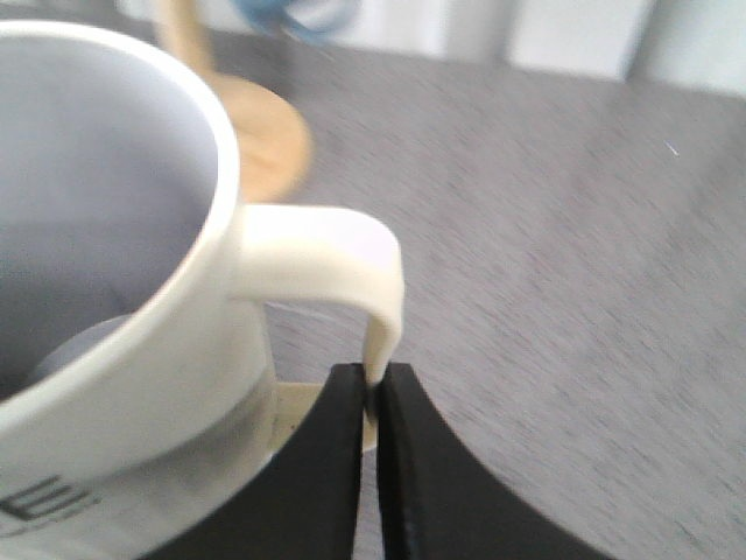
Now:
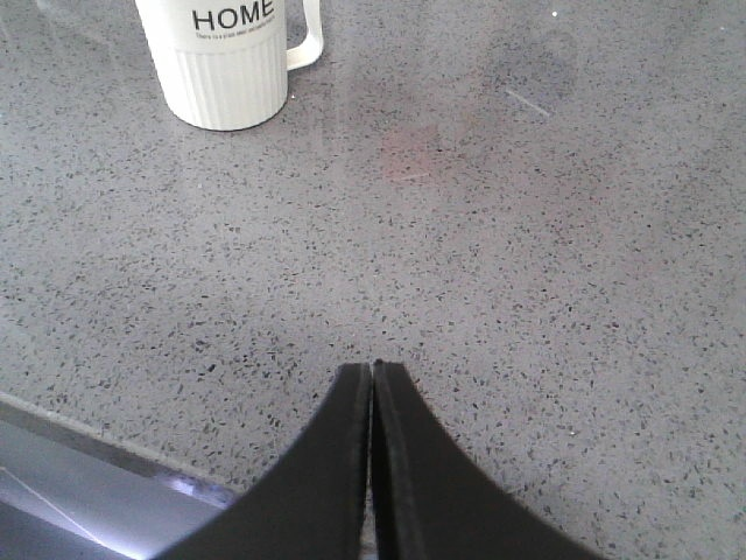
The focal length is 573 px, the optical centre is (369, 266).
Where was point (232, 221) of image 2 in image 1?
out of view
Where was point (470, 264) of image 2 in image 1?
out of view
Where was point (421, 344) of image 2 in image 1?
out of view
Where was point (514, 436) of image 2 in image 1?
out of view
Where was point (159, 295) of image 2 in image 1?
out of view
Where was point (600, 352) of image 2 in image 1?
out of view
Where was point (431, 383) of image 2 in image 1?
out of view
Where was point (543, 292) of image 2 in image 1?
out of view
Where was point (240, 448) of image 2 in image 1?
out of view
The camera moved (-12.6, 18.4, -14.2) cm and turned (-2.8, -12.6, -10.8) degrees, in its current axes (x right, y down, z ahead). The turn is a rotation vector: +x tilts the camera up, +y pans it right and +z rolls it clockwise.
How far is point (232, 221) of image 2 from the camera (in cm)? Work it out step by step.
Match in image 1: out of view, so can't triangulate
Depth by eye: about 30.7 cm
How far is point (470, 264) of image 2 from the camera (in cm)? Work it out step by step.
Match in image 1: out of view, so can't triangulate
Depth by eye: about 29.8 cm
